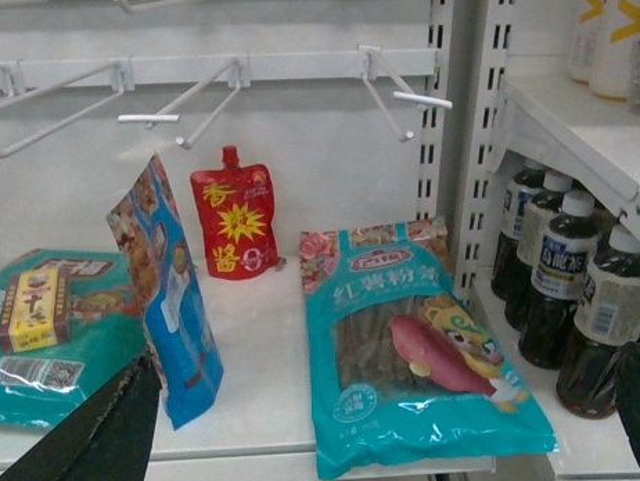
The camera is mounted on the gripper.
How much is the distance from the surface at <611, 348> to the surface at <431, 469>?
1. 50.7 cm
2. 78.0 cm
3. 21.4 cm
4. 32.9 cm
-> 3. 21.4 cm
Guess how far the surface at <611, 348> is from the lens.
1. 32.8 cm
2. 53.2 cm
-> 2. 53.2 cm
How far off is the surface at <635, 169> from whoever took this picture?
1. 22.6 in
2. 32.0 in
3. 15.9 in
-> 3. 15.9 in
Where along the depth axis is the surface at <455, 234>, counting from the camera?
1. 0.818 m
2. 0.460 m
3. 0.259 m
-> 1. 0.818 m
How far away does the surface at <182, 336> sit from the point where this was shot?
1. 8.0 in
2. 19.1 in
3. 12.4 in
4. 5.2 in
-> 2. 19.1 in
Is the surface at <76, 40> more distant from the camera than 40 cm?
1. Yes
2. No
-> 1. Yes
